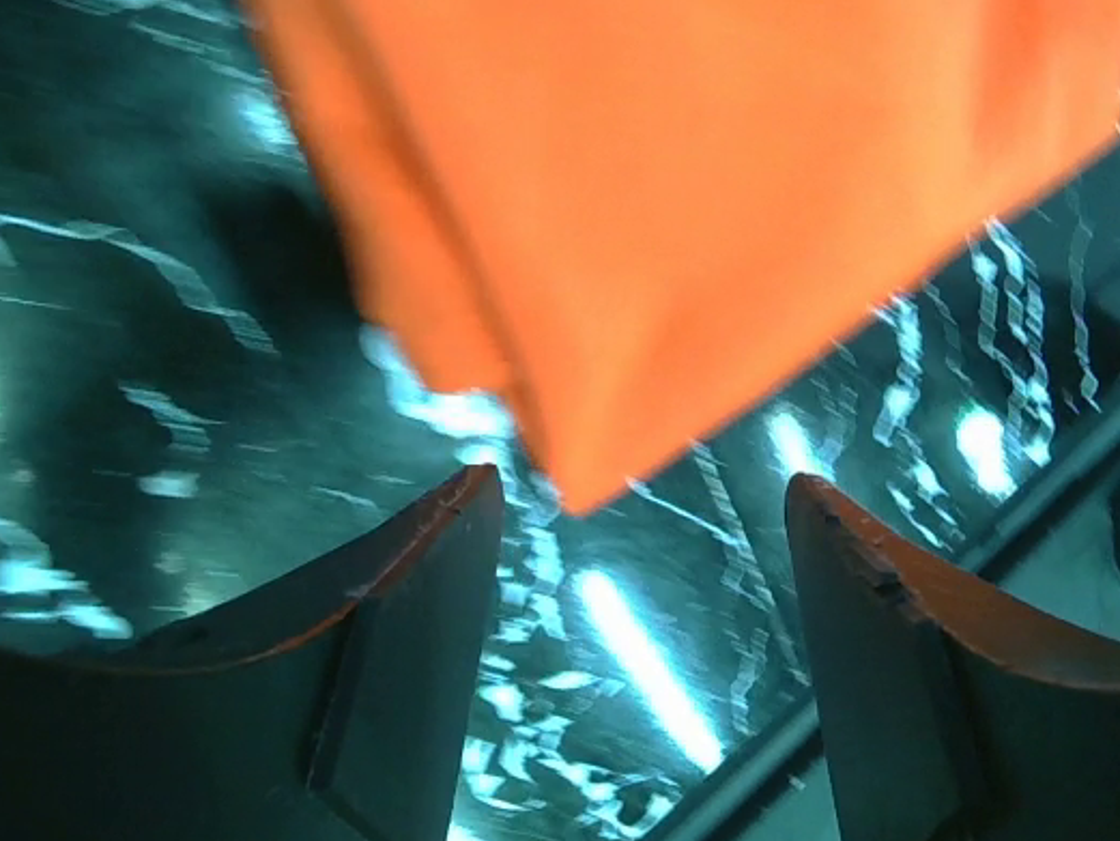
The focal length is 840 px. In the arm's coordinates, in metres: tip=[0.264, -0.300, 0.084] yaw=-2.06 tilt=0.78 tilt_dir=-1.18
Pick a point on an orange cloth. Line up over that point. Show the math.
Orange cloth: at (639, 121)
Going straight down, the gripper lands at: (526, 414)
Error right in the image ≈ 0.023 m
Error up in the image ≈ 0.065 m
Image right, in the arm's axes = (cos(yaw), sin(yaw)) = (cos(-2.06), sin(-2.06)) = (-0.470, -0.883)
Image up, in the arm's axes = (-sin(yaw), cos(yaw)) = (0.883, -0.470)
Move = error right × image right + error up × image up = 0.023 × (-0.470, -0.883) + 0.065 × (0.883, -0.470) = (0.047, -0.051) m
Goal = tip + move = (0.264, -0.300) + (0.047, -0.051) = (0.311, -0.351) m
Length of the move = √(0.047² + (-0.051)²) = 0.069 m
Already lined up (within 0.02 m)? 0.069 ≥ 0.02, so no
